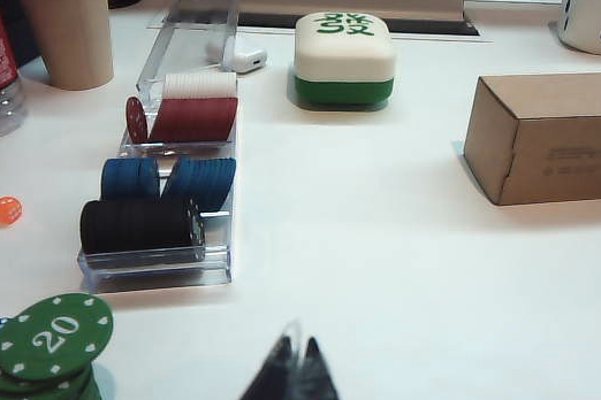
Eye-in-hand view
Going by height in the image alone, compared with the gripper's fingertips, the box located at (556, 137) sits higher.
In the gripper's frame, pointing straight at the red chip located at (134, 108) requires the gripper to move down.
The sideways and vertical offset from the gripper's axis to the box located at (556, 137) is 14.0 cm right and 7.5 cm down.
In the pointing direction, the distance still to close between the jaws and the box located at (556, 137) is 23.1 cm.
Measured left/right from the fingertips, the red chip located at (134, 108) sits 14.3 cm left.
